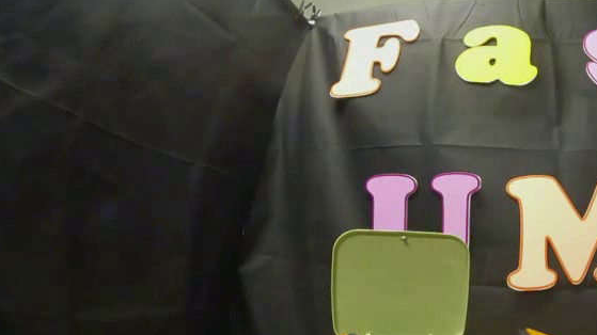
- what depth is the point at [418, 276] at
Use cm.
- Approx. 40.8 centimeters
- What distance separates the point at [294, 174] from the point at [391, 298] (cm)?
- Approx. 63.6 centimeters
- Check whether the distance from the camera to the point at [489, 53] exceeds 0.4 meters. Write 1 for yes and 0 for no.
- 1
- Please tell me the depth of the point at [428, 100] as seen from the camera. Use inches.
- Approx. 32.6 inches
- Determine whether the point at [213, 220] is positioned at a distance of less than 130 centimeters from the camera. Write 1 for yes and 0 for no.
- 1
